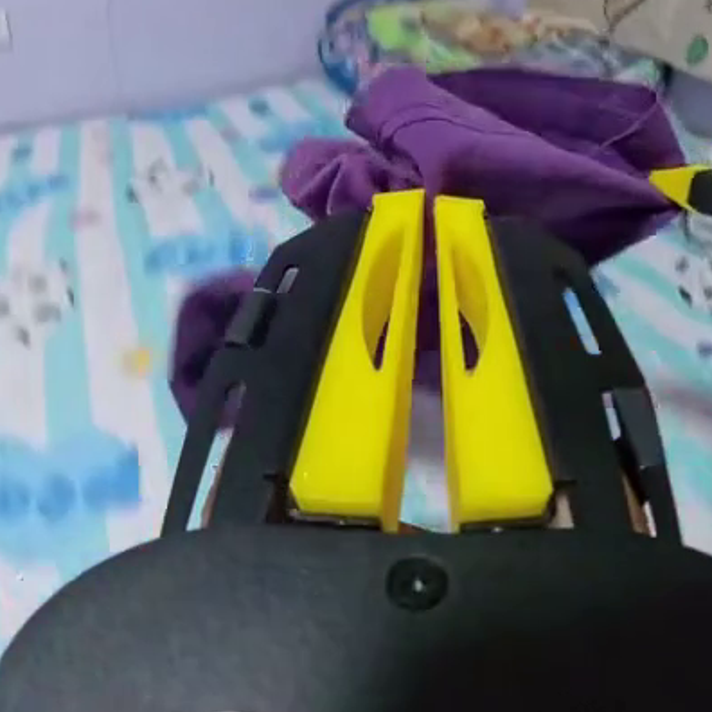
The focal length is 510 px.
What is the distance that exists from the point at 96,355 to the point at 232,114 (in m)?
0.87

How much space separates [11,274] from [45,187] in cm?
30.6

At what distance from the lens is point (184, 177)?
937mm

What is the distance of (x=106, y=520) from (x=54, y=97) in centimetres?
126.7

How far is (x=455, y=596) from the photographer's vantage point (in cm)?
5.6

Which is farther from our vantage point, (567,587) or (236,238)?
(236,238)

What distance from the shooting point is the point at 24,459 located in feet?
1.56

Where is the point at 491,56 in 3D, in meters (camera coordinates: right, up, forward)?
(0.305, 0.675, 0.982)

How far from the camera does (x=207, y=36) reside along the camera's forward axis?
1224mm

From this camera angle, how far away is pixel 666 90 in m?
0.99

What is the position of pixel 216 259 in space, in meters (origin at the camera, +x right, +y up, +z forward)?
(-0.208, 0.133, 0.732)

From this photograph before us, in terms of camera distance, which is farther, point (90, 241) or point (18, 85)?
point (18, 85)

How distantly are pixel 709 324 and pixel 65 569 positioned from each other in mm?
775

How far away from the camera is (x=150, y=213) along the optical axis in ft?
2.72

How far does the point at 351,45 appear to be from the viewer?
123.1 cm

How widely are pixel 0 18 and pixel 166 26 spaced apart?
1.565 feet

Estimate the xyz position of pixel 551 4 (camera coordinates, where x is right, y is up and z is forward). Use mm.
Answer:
(539, 959, 1095)

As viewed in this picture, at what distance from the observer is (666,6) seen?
31.23 inches

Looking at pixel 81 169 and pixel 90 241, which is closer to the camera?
pixel 90 241

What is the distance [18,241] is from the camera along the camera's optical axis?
0.76 m

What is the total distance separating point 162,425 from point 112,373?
0.11 metres

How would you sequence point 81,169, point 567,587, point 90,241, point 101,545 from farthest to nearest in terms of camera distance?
point 81,169, point 90,241, point 101,545, point 567,587

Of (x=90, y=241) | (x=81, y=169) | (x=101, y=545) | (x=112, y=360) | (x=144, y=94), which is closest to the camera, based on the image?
(x=101, y=545)
